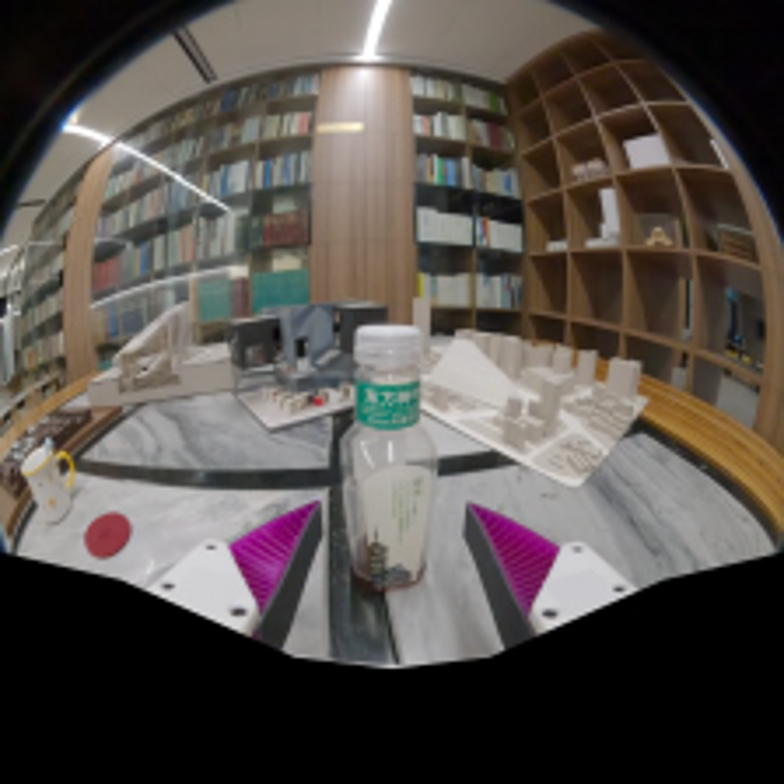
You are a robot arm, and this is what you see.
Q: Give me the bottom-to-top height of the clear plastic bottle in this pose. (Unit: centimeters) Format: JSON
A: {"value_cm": 20.3}
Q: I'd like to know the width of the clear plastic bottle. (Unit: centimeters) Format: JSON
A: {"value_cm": 5.9}
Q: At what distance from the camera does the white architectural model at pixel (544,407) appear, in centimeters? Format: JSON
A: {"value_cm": 46.9}
